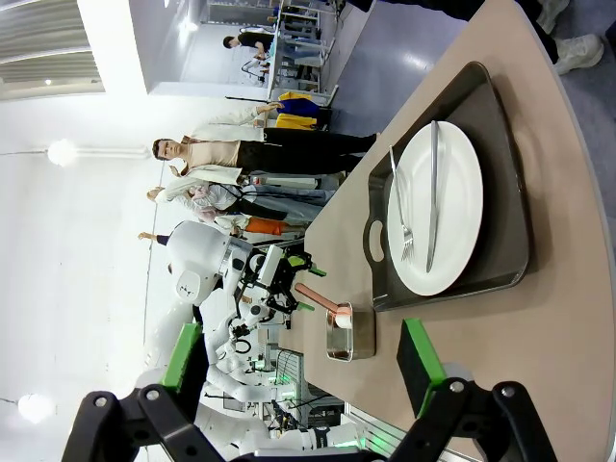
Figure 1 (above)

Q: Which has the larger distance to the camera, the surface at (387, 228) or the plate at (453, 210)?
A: surface at (387, 228)
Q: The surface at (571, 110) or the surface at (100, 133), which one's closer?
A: surface at (571, 110)
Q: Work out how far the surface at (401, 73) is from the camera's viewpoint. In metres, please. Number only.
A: 2.23
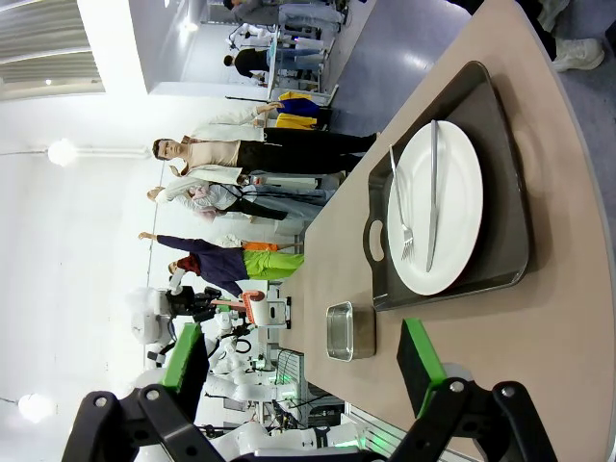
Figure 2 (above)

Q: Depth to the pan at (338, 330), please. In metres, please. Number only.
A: 0.84
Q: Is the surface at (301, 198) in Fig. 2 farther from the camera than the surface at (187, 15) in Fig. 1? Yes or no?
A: No
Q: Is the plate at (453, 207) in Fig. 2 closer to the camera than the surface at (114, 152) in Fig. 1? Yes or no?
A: Yes
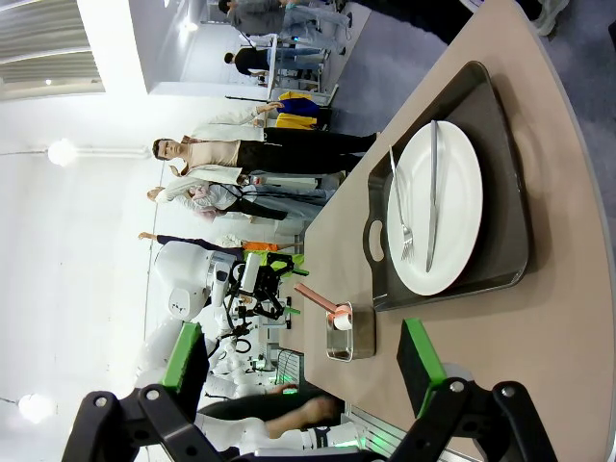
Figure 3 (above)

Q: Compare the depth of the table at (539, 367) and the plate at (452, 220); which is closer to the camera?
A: table
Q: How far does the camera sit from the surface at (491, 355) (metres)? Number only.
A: 0.36
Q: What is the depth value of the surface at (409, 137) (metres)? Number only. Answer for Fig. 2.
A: 0.57
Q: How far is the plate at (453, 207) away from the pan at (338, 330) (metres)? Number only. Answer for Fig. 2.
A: 0.49
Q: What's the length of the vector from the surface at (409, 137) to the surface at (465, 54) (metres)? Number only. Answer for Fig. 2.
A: 0.18
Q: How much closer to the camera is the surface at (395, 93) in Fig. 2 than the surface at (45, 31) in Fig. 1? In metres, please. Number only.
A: 0.67
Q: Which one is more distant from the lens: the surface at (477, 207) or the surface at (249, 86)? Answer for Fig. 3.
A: surface at (249, 86)
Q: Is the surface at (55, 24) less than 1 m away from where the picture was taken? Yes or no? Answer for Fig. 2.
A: No
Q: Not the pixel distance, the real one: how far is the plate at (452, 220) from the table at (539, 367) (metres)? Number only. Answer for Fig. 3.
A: 0.23
